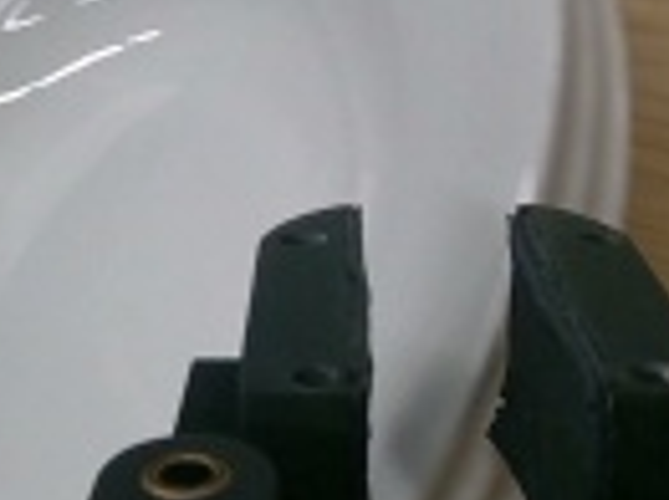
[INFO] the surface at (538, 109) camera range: 11 centimetres
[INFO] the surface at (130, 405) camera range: 20 centimetres
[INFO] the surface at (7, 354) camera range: 23 centimetres
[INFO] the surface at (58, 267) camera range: 23 centimetres
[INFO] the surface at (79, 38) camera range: 24 centimetres
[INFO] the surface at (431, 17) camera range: 14 centimetres
